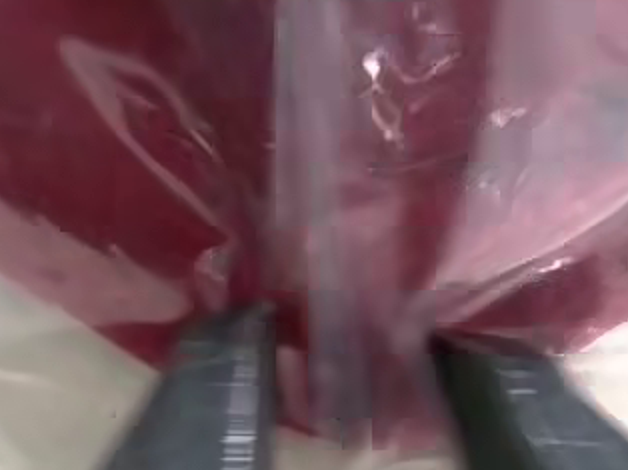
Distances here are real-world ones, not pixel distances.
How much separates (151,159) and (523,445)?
5.3cm

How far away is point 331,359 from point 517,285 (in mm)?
24

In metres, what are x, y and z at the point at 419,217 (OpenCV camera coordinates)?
(0.012, -0.002, 0.093)

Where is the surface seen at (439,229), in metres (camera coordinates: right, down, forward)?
(0.015, -0.001, 0.093)

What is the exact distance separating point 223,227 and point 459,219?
0.091ft

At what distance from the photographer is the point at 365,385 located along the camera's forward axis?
0.096 meters

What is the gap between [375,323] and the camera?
0.309 feet

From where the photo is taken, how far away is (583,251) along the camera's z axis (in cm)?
9.8

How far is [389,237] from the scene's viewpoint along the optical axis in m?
0.093

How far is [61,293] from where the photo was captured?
0.097m

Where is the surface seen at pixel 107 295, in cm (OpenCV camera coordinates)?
(-2.6, 0.8, 9.7)

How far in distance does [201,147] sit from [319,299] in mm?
23

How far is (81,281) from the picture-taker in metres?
0.097

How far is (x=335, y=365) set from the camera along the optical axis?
95 mm

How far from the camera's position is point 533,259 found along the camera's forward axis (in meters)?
0.096

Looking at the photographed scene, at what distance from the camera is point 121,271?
0.097m

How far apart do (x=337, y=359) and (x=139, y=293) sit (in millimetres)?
26

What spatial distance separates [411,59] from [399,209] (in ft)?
0.055
